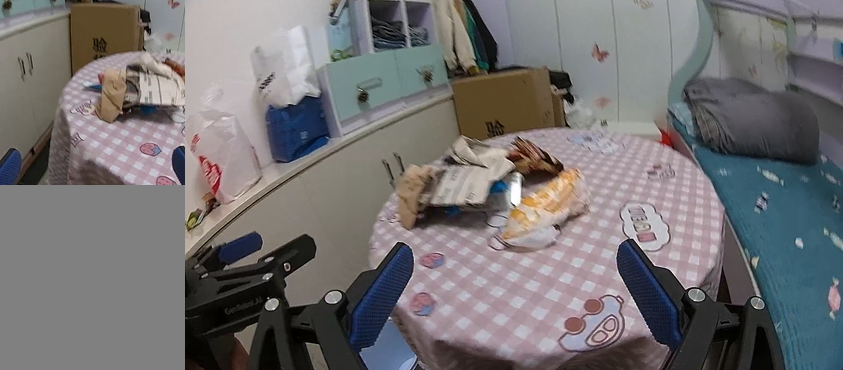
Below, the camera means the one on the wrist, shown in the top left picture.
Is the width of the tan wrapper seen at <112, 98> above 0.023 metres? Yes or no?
yes

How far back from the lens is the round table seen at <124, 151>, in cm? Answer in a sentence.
The depth of the round table seen at <124, 151> is 25.3 centimetres.

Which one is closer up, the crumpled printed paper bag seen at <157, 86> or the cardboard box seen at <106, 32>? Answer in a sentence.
Comparing the crumpled printed paper bag seen at <157, 86> with the cardboard box seen at <106, 32>, the nearer to the camera is the crumpled printed paper bag.

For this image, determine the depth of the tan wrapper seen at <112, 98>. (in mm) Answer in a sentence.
The range from the camera to the tan wrapper seen at <112, 98> is 304 millimetres.

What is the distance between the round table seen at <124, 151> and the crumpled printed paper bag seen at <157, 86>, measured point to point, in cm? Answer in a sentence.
The distance separating the round table seen at <124, 151> and the crumpled printed paper bag seen at <157, 86> is roughly 13.5 centimetres.

